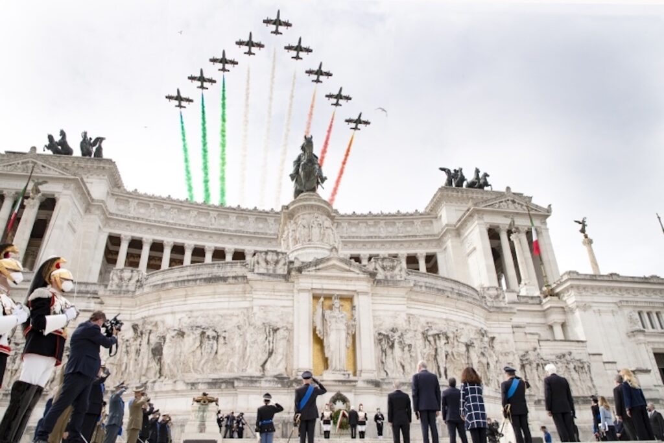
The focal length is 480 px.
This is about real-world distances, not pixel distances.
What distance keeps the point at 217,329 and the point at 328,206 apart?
1051 centimetres

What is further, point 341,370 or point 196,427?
point 341,370

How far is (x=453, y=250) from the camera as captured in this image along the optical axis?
6050 cm

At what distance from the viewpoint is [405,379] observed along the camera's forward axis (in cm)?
1919

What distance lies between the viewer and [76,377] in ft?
22.4

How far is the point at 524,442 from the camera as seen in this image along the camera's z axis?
9.84 meters

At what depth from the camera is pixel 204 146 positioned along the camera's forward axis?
7638cm

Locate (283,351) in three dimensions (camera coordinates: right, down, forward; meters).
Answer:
(-1.88, 5.08, 18.88)

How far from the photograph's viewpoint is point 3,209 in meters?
47.4

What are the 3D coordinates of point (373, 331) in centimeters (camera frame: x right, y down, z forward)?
(168, 449, 1973)

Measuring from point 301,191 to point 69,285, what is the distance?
73.7ft

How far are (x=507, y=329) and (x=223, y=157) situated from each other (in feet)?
198

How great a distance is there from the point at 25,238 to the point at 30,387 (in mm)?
48274

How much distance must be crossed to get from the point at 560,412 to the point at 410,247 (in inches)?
2118

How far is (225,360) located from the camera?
62.3 feet

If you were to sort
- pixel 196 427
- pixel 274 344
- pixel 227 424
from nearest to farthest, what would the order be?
pixel 196 427 → pixel 227 424 → pixel 274 344

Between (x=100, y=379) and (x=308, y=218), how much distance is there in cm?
1872

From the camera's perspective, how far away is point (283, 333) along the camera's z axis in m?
19.2

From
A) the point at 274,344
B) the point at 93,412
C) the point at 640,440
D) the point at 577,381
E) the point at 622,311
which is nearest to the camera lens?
the point at 93,412

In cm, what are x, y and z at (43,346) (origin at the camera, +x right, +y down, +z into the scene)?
(-367, 159, 617)

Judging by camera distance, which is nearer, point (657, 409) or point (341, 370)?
point (341, 370)

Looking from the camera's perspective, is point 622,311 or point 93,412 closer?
point 93,412

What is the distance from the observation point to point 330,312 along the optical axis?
1961 cm
